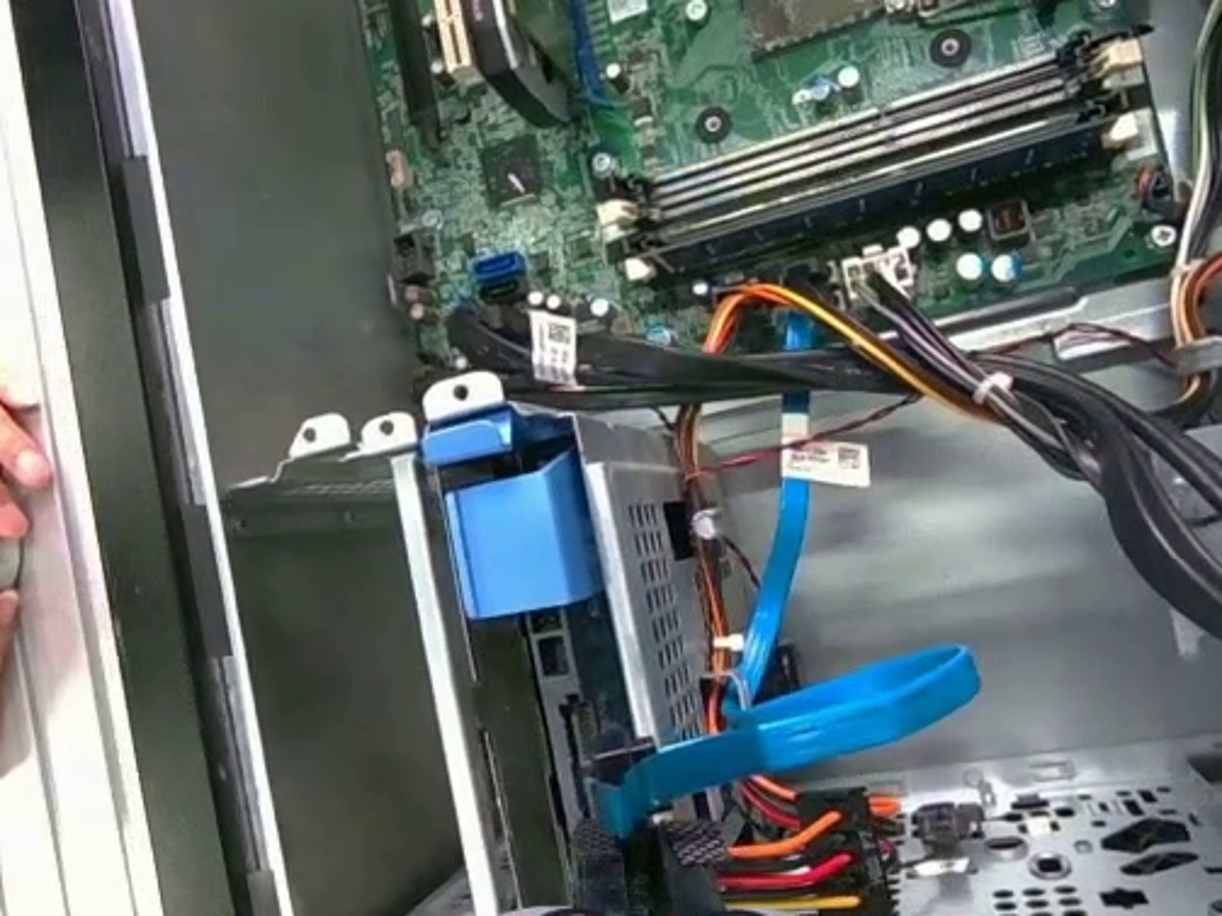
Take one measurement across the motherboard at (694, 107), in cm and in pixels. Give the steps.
Actual span ~ 25.1 cm
Opposite edges: (385, 134), (1142, 68)
Apparent span = sqrt((1142 - 385)**2 + (134 - 68)**2) = 760 px
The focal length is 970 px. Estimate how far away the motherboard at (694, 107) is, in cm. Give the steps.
Distance from the camera = focal length * actual span / apparent span = 970 * 25.1 / 760 = 32.0 cm
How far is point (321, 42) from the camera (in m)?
0.334
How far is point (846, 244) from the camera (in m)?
0.305
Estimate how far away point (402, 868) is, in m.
0.269
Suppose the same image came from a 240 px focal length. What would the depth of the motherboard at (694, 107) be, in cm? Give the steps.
Distance from the camera = focal length * actual span / apparent span = 240 * 25.1 / 760 = 7.9 cm
